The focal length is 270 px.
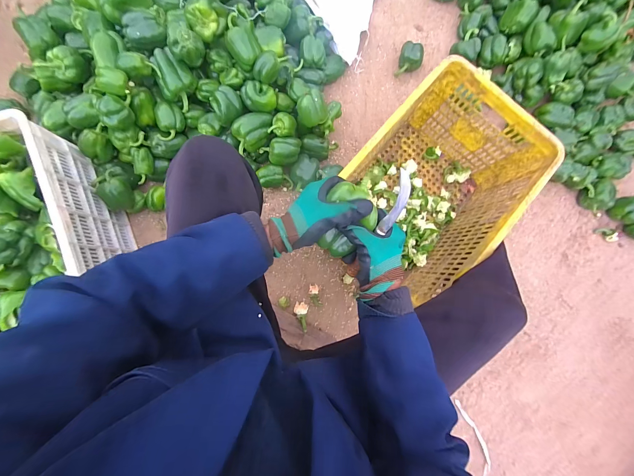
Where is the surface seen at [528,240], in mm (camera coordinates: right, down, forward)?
(680, 9, 881)

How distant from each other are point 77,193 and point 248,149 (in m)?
0.415

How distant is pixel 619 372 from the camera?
0.883 meters

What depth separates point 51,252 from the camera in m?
0.547

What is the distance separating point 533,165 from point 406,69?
1.534 feet

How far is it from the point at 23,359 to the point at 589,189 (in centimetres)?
127.6

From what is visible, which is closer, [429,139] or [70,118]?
[70,118]

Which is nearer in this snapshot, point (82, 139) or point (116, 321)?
point (116, 321)

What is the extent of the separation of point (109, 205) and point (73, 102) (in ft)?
0.809

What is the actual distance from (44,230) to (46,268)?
0.078 m

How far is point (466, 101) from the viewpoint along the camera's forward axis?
0.672m

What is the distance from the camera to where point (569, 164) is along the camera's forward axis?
83.2 centimetres

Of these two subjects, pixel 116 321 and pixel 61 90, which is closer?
pixel 116 321

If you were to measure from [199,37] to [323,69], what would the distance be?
0.346 m

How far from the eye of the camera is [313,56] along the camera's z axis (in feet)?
2.534

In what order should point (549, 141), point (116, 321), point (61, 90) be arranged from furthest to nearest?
point (61, 90)
point (549, 141)
point (116, 321)

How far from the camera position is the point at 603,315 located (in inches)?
35.13

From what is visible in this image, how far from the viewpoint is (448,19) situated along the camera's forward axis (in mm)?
918

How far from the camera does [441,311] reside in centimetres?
46.7

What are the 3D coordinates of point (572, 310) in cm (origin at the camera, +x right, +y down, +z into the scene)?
(81.6, 23.1, 87.4)

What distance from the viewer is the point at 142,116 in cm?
70.3

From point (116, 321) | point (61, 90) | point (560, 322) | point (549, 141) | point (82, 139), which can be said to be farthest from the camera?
point (560, 322)

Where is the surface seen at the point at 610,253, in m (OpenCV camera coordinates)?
(0.973, 0.052, 0.907)
